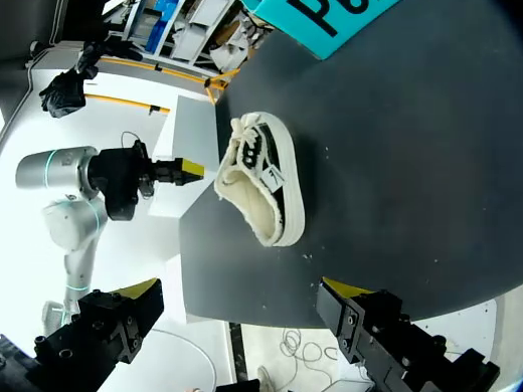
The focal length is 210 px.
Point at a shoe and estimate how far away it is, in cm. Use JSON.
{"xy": [256, 178], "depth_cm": 29.8}
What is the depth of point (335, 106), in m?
0.273
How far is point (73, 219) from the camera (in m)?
0.290
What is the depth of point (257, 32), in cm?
126.9
